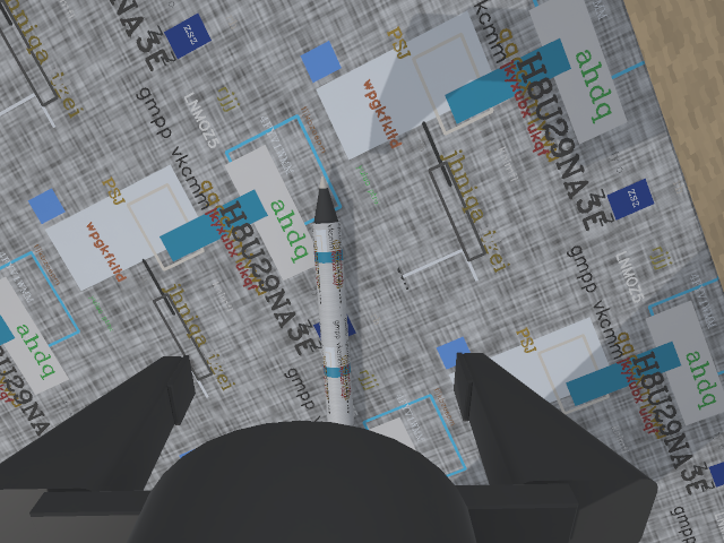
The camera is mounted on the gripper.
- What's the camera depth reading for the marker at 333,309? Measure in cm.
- roughly 23.6 centimeters
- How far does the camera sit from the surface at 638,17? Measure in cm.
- roughly 104.7 centimeters
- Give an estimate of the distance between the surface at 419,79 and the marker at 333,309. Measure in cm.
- roughly 11.7 centimeters
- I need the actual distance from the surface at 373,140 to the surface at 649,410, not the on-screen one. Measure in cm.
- roughly 20.2 centimeters
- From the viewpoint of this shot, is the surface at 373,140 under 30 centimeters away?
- yes
